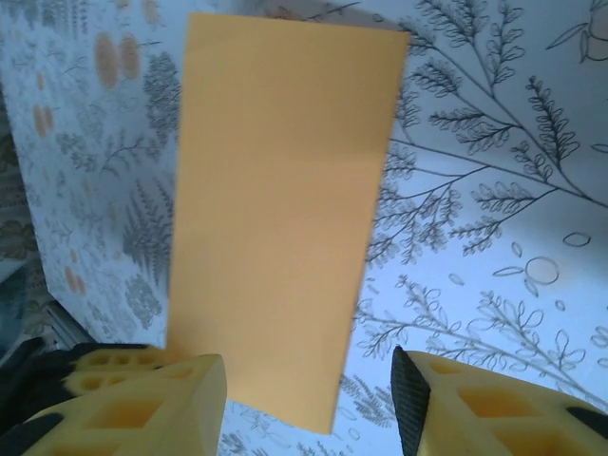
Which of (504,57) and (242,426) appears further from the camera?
(242,426)

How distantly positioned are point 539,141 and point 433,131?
0.03 meters

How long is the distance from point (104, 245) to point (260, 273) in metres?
0.27

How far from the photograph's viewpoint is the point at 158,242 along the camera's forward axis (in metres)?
0.29

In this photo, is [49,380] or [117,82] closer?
[49,380]

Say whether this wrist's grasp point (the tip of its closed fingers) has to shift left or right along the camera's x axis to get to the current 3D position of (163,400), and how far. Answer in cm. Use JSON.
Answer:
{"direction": "left", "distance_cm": 2.8}

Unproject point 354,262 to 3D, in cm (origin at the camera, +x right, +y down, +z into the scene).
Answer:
(2.1, 1.5, 16.0)

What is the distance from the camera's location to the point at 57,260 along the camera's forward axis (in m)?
0.52

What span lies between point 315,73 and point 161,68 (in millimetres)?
137

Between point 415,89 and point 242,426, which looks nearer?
point 415,89

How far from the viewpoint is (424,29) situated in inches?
4.84

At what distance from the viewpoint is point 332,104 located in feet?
0.47

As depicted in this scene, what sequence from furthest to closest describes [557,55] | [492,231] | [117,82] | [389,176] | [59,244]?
[59,244] > [117,82] > [389,176] > [492,231] > [557,55]

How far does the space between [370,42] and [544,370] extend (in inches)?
5.01

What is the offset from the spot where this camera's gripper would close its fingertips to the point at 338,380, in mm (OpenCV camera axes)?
(15, 42, 95)

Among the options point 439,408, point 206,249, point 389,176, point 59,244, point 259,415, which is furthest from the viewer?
point 59,244

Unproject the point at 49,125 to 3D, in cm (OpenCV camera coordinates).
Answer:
(-28.6, -11.3, 40.7)

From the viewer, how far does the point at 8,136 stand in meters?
0.55

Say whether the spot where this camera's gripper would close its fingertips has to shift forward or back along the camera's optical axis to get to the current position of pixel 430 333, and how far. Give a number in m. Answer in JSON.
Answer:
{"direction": "forward", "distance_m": 0.054}

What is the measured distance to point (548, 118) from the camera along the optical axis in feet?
0.35

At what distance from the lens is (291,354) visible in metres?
0.19

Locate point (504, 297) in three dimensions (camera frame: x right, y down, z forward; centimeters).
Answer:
(6.7, 2.4, 12.5)

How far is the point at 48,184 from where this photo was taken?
46.2cm

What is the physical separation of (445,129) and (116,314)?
396 mm

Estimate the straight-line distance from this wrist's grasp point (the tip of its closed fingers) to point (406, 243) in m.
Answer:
0.07

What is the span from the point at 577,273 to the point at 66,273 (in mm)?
565

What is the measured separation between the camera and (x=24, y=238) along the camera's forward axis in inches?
23.33
